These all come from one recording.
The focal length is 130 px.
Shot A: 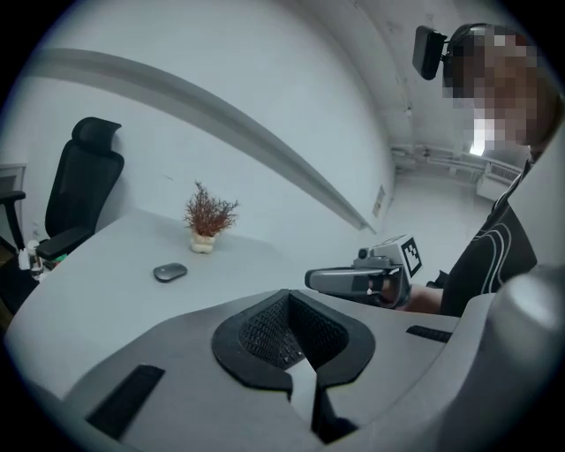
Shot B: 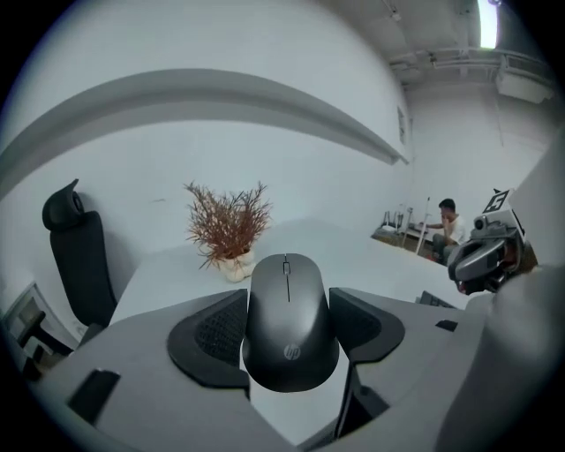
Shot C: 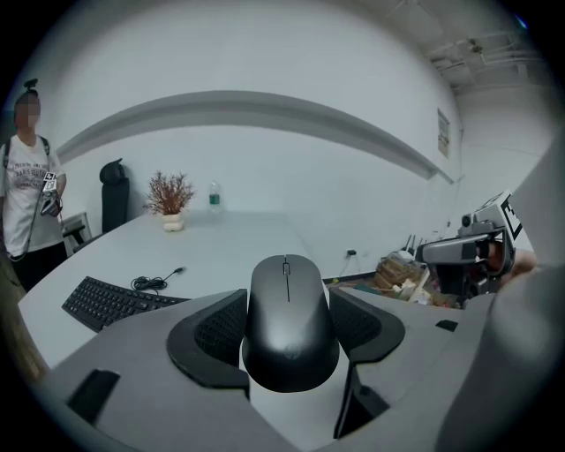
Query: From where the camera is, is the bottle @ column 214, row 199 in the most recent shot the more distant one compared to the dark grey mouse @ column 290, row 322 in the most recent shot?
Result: Yes
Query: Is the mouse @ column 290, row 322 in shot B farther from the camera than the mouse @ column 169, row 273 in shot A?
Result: No
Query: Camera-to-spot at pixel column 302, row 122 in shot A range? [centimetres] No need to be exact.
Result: 82 centimeters
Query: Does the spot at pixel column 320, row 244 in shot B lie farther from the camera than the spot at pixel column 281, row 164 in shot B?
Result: No
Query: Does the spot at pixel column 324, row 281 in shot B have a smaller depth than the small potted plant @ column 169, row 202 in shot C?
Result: Yes
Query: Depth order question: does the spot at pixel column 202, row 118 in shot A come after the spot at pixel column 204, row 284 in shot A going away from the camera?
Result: Yes
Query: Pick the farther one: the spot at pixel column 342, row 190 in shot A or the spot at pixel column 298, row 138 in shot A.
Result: The spot at pixel column 342, row 190 in shot A
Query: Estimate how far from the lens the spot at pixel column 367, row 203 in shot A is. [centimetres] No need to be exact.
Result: 179 centimeters
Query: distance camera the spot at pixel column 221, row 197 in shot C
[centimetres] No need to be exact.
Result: 84 centimeters
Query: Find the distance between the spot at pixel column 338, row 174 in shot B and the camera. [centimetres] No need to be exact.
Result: 101 centimeters
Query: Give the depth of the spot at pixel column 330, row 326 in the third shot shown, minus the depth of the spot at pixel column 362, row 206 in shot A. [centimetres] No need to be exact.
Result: -162 centimeters
